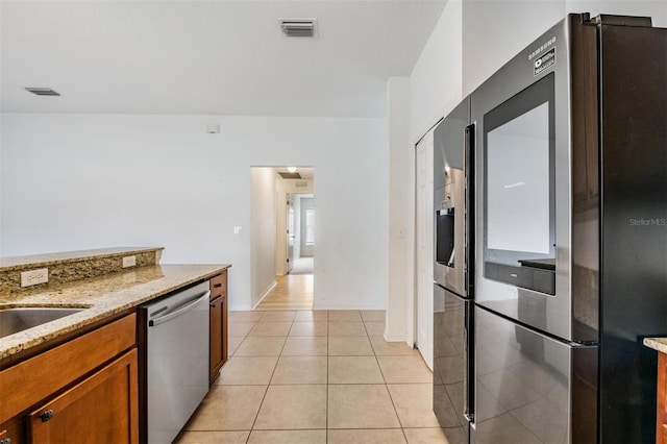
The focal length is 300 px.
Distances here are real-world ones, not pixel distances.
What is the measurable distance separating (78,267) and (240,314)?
2.63 m

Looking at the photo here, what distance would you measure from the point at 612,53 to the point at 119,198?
206 inches

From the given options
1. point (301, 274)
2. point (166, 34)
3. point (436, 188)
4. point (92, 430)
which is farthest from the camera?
point (301, 274)

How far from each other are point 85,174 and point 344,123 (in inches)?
150

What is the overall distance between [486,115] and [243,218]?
3.76 m

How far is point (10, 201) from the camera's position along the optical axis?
14.2 feet

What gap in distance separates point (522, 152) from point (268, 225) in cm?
502

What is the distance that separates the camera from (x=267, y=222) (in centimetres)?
557

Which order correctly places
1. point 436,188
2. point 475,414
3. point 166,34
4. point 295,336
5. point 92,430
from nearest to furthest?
point 92,430, point 475,414, point 436,188, point 166,34, point 295,336

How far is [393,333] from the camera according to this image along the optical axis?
3.20 metres

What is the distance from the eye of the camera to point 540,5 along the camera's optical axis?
1922 mm

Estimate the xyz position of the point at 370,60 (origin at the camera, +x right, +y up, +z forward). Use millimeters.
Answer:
(355, 1544, 2904)

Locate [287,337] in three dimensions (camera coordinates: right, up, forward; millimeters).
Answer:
(-512, -1270, 3342)

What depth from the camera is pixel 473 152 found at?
128cm

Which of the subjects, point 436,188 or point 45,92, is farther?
point 45,92

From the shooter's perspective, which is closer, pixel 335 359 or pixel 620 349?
pixel 620 349

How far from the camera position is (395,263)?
10.6 ft

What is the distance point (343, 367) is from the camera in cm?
261

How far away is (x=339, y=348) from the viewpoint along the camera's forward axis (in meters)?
3.02

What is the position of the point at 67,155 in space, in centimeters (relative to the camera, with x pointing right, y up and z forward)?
(-383, 95, 436)

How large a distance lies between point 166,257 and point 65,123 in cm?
241

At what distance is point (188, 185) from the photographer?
4395 millimetres

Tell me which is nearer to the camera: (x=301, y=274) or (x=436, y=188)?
(x=436, y=188)
